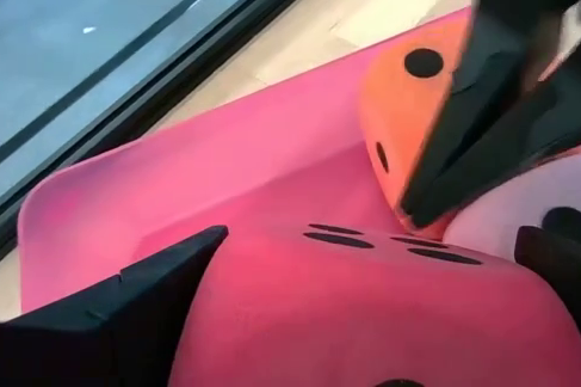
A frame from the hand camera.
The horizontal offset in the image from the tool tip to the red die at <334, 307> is 0.4 inches left.
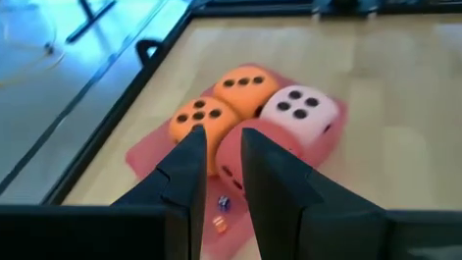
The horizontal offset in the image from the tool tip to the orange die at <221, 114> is 1.2 inches right.
